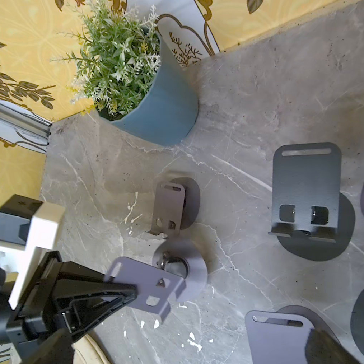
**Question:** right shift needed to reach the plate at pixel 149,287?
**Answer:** no

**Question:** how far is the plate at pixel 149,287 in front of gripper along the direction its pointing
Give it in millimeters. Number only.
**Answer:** 128

